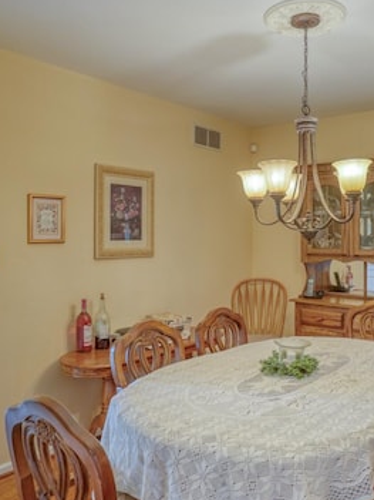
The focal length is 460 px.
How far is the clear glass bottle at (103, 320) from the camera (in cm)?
308.2
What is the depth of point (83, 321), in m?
3.027
